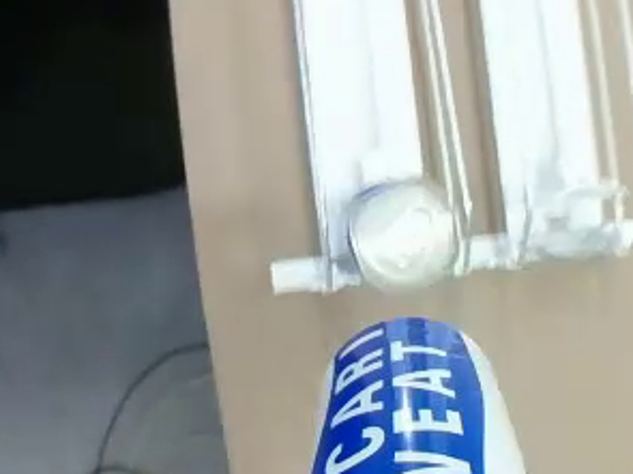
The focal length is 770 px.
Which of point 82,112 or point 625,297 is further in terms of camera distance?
point 82,112

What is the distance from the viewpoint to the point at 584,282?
492 millimetres

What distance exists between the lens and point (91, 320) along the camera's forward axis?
1.401 meters

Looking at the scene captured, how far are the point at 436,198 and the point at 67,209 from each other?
117.8cm

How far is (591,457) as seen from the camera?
0.492 meters

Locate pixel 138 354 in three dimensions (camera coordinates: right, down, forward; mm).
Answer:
(-333, 210, 1401)

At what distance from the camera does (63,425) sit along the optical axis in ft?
4.580

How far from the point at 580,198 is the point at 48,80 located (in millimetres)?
738

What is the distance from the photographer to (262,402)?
48.8 cm

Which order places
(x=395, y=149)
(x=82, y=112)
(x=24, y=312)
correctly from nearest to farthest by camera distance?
(x=395, y=149) < (x=82, y=112) < (x=24, y=312)

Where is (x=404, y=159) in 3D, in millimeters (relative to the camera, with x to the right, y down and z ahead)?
(54, -49, 482)

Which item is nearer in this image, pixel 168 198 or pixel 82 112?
pixel 82 112

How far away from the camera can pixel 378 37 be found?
1.585ft

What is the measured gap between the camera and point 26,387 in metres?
1.397

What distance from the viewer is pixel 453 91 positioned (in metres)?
0.489

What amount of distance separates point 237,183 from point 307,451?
7.00 inches

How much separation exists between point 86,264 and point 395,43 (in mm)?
1049

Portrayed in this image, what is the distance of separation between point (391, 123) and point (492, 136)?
6.6cm

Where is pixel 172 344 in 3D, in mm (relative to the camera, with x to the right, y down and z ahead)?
(-267, 191, 1402)

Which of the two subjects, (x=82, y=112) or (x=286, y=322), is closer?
(x=286, y=322)

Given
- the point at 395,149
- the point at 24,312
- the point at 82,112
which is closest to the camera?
the point at 395,149

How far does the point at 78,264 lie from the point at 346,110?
1.037 metres

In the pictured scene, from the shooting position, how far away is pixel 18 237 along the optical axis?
4.605 feet
